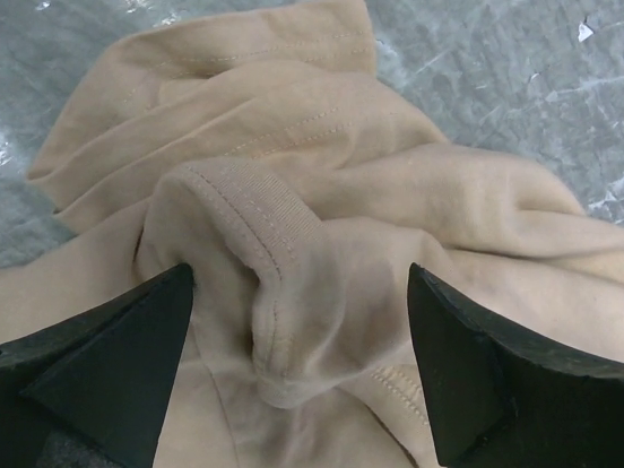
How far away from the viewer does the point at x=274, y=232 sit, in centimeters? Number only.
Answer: 12.4
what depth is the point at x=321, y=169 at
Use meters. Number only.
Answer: 0.158
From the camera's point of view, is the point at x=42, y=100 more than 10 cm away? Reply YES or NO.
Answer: YES
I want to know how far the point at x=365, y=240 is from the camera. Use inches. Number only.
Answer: 6.0
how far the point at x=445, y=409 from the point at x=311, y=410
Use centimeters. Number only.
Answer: 10.1
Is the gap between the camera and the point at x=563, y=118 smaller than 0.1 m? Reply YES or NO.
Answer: NO
